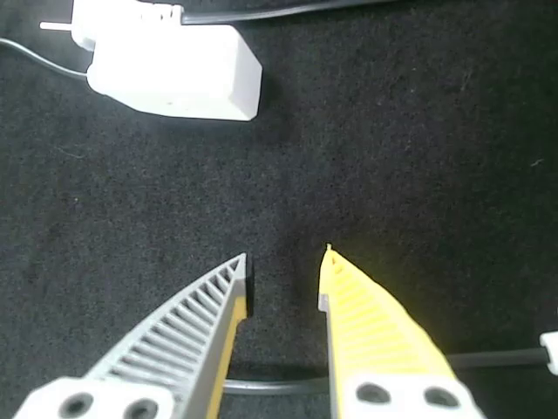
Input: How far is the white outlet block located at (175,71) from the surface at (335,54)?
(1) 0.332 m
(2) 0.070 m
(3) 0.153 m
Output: 2
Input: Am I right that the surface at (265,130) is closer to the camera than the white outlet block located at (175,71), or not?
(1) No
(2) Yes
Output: 1
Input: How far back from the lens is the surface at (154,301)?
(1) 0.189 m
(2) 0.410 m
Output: 1
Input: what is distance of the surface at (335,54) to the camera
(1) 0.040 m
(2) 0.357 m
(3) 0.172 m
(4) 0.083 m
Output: 3
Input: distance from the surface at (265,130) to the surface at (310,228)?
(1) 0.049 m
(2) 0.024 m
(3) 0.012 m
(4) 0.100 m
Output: 1
